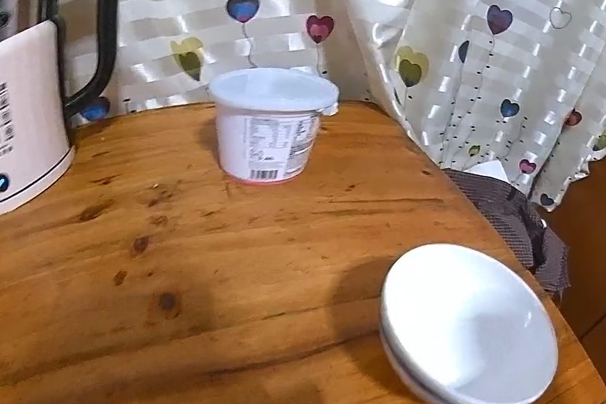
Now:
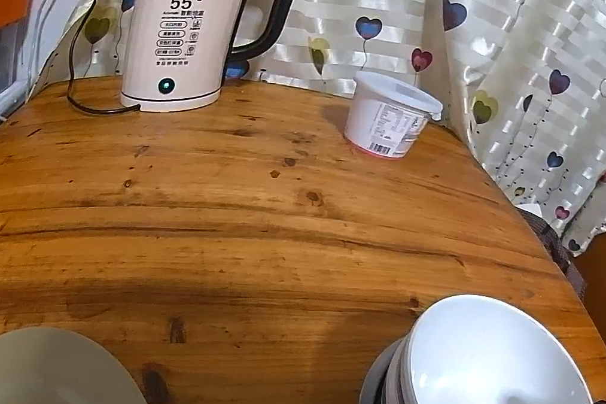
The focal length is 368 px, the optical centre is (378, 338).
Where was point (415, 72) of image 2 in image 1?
[316, 45]
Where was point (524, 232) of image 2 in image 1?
[481, 234]
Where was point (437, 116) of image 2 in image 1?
[331, 108]
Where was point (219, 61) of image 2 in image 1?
[53, 123]
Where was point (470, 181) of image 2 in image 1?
[403, 176]
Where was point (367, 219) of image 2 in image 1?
[245, 314]
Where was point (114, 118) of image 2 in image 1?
out of view
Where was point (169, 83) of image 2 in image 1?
[3, 178]
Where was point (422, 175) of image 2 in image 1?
[332, 192]
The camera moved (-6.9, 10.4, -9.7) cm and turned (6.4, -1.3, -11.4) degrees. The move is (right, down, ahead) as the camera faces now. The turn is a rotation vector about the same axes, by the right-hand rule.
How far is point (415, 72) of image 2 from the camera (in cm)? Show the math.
Match in image 1: (316, 45)
Lens distortion: too large to triangulate
Estimated depth ≈ 56.6 cm
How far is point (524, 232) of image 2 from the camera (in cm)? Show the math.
Match in image 1: (481, 234)
Lens distortion: too large to triangulate
Estimated depth ≈ 46.0 cm
